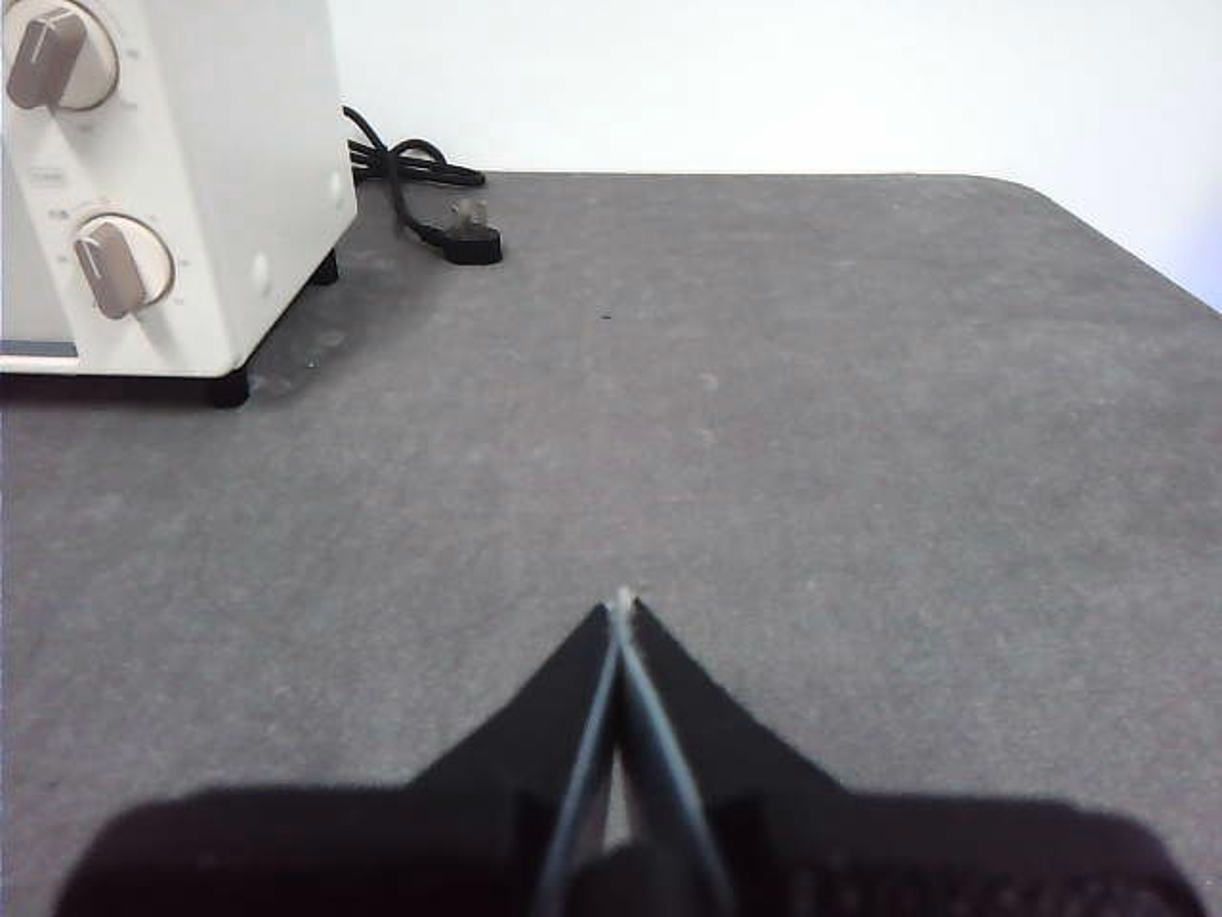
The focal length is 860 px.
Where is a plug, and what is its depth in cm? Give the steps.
Pixel: (468, 243)
Opposite edges: (443, 232), (499, 232)
Size in pixels = 499 − 443 = 56 px
Actual size ≈ 3.6 cm
Depth = focal length × actual size ÷ size in pixels = 860 × 3.6 ÷ 56 = 55.3 cm
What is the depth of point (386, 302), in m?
0.502
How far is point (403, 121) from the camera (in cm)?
70.8
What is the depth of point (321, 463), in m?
0.363
